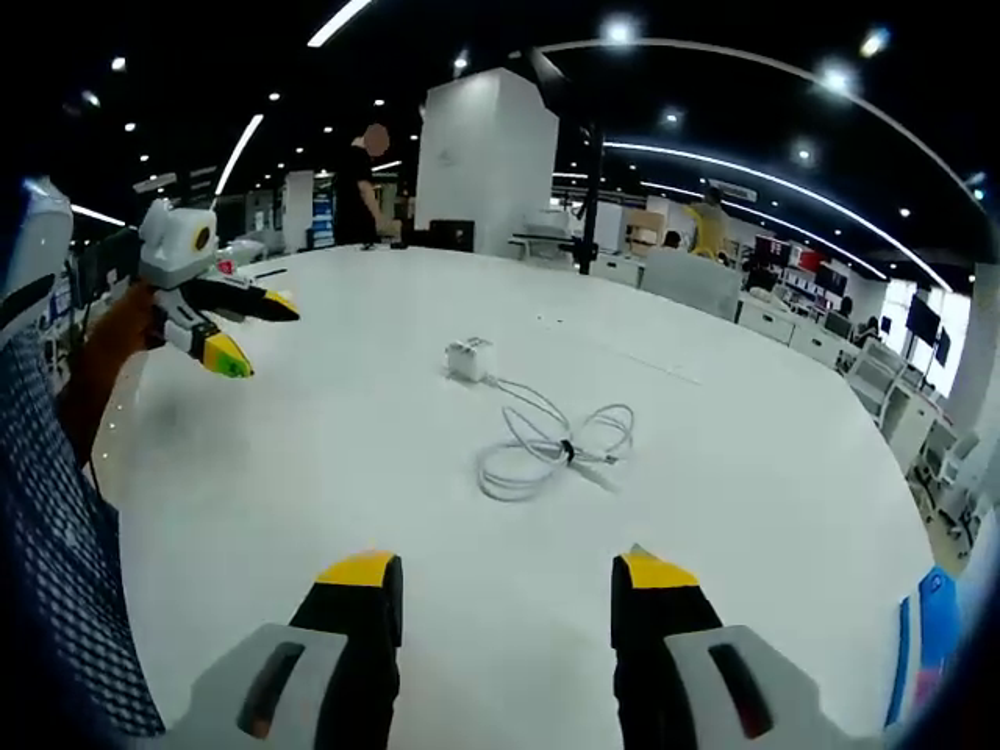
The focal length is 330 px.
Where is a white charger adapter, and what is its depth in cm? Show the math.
Pixel: (474, 355)
Edge pixels: (446, 362), (495, 358)
Span in pixels = √((495 - 446)² + (362 - 358)²) = 49 px
True span ≈ 5.1 cm
Depth = focal length × true span / span in pixels = 330 × 5.1 / 49 = 34.3 cm
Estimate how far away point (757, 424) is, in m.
0.311
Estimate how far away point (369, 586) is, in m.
0.078
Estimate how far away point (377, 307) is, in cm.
53.6
